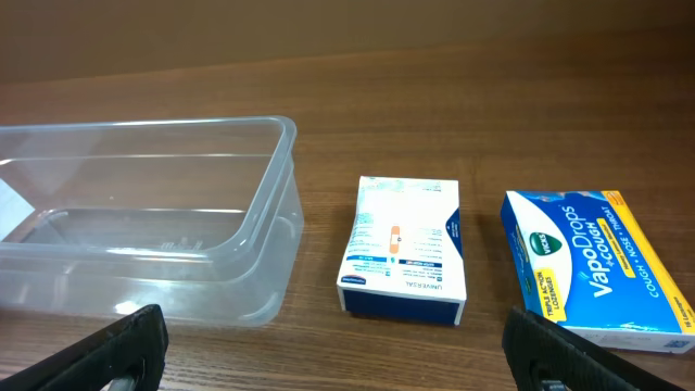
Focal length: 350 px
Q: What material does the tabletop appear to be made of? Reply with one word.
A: Wood
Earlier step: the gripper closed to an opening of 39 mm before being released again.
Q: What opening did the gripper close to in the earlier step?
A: 39 mm
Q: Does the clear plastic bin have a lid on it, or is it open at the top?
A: The clear plastic bin is open at the top.
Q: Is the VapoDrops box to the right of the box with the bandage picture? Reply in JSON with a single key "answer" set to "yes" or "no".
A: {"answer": "yes"}
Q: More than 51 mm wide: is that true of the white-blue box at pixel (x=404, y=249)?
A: yep
